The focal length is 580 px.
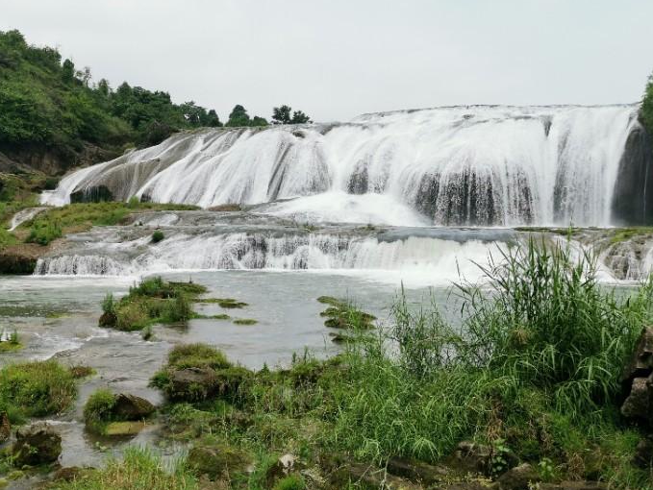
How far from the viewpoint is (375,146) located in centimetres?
3695

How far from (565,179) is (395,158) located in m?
9.58

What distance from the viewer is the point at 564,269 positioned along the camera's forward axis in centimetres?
569

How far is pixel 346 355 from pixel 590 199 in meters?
26.7

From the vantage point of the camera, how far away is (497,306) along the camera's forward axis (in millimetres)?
5965

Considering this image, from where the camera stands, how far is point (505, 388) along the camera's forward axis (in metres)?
5.15

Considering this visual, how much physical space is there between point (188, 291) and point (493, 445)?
1112 cm

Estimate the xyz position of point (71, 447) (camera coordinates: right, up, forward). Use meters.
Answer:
(-2.44, -1.93, 5.40)

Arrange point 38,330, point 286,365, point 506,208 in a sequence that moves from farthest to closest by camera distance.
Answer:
1. point 506,208
2. point 38,330
3. point 286,365

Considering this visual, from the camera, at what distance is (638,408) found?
4390 millimetres

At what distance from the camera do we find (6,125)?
1858 inches

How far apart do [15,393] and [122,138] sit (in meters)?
56.9

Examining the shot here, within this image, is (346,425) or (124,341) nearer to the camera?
(346,425)

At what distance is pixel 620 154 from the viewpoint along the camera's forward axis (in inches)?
1183

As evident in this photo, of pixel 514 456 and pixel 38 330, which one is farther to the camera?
pixel 38 330

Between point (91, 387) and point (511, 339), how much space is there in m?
5.04

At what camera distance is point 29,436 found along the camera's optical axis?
5062 mm

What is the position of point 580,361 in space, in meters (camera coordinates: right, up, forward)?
(2.23, -1.03, 5.18)

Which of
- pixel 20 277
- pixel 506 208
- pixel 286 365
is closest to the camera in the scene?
pixel 286 365

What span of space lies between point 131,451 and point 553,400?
361 cm

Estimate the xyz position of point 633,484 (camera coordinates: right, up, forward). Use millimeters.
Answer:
(2105, -1650, 4042)

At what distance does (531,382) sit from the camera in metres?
5.34

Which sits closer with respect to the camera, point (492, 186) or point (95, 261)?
point (95, 261)
